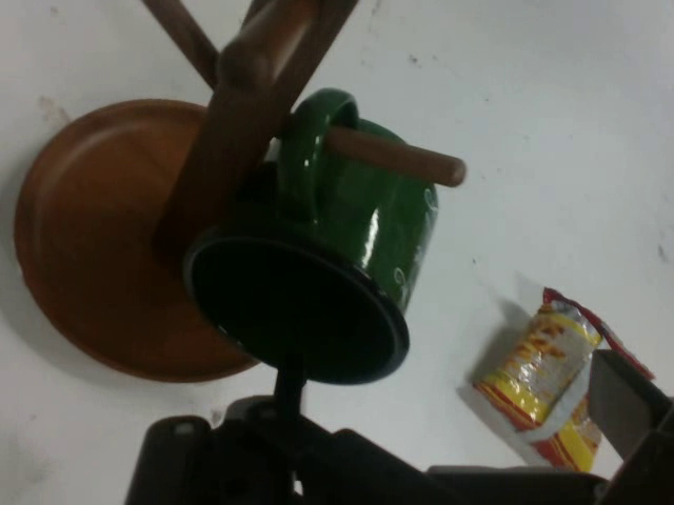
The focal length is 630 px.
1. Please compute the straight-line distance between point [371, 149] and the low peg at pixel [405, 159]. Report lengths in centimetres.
My estimate is 1.2 cm.
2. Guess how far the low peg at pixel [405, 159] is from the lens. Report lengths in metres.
About 0.198 m from the camera.
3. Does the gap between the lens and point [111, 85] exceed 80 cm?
No
